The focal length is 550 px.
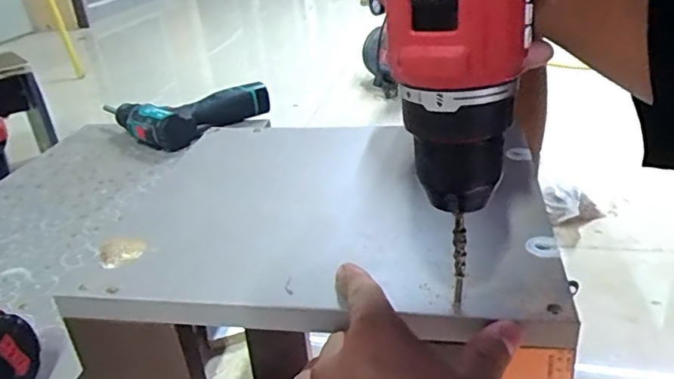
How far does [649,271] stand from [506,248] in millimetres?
587

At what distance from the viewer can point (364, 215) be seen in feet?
1.26

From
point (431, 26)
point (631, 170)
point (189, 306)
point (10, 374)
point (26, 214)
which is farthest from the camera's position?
point (631, 170)

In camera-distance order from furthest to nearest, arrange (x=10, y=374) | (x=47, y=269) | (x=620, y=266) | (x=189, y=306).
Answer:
(x=620, y=266)
(x=47, y=269)
(x=10, y=374)
(x=189, y=306)

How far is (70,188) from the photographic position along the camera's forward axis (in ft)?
2.28

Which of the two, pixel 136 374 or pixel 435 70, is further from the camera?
pixel 136 374

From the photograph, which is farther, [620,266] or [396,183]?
[620,266]

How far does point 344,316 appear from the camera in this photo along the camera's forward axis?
29.8 centimetres

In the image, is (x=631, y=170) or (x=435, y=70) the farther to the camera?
(x=631, y=170)

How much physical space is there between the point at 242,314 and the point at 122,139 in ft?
2.06

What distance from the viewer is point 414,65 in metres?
0.21

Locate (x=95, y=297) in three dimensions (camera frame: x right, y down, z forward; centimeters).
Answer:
(-14.0, 6.3, 32.2)

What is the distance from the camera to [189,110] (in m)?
0.80

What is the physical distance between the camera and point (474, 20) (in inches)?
7.83

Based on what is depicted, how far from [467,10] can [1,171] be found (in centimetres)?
92.2

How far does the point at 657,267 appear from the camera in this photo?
79.4 centimetres

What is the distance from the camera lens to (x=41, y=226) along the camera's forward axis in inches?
24.16

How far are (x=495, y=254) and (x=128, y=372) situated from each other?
0.30 metres

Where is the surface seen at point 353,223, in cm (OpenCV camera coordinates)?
(1.1, 2.3, 37.8)

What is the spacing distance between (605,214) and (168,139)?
717 millimetres

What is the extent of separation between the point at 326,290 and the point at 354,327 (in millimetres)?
71

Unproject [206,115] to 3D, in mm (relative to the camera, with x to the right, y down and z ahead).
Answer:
(-191, -109, 812)

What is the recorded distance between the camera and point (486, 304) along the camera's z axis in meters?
0.29
